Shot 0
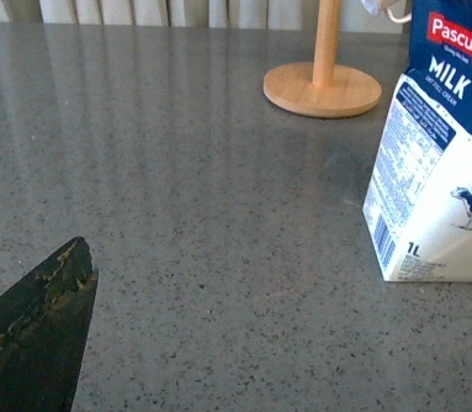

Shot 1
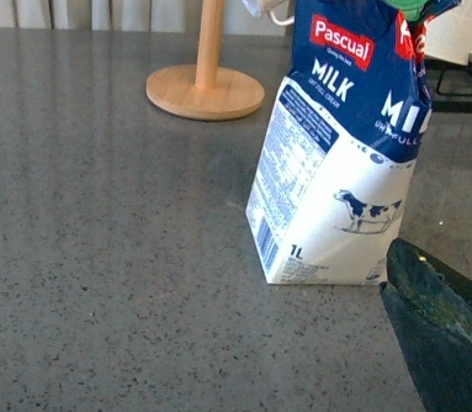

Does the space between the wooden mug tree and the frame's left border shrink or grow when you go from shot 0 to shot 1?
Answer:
Shrink.
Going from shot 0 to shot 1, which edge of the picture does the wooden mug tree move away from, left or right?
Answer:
Right.
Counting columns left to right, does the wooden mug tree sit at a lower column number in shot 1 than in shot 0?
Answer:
Yes.
